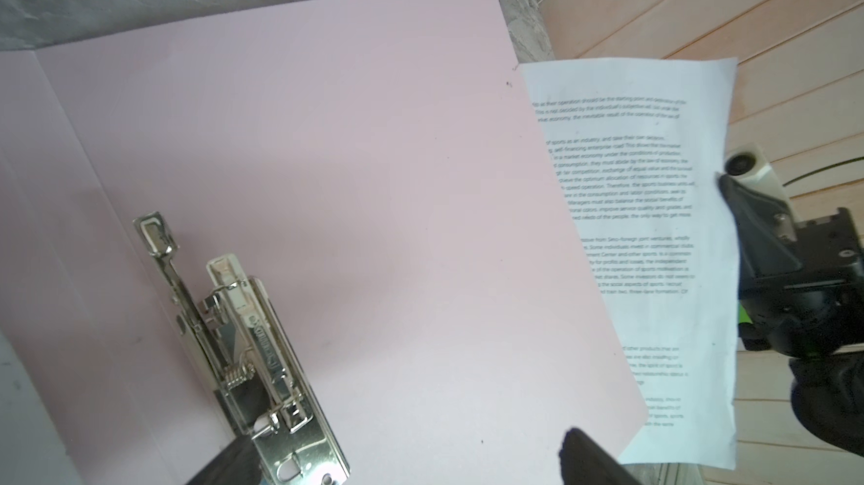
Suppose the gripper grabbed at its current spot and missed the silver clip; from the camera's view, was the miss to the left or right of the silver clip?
right
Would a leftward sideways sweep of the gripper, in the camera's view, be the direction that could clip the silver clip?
yes
